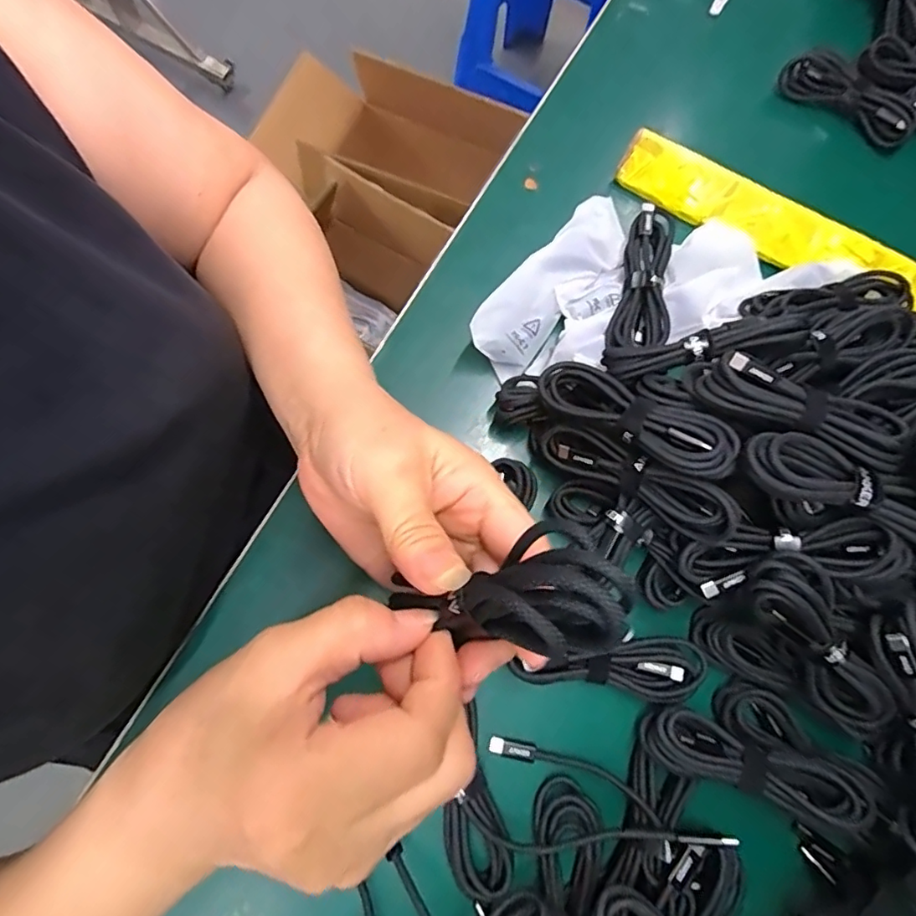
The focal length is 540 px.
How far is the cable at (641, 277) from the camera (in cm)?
36.2
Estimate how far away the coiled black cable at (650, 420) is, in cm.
29.6
